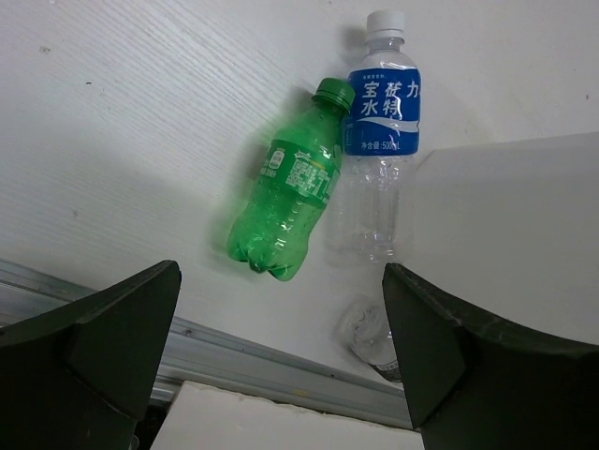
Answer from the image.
Report the depth value at the point at (490, 22). In centimetres, please. Just the number. -> 39.7
Looking at this photo, what's the depth of the point at (275, 433), in centimetres? Just the number. -> 36.7
distance from the aluminium rail near (280, 360) to the point at (179, 144), in centimetres? Just the number. It may not be in the frame, in which case answer "null". -> 22.4
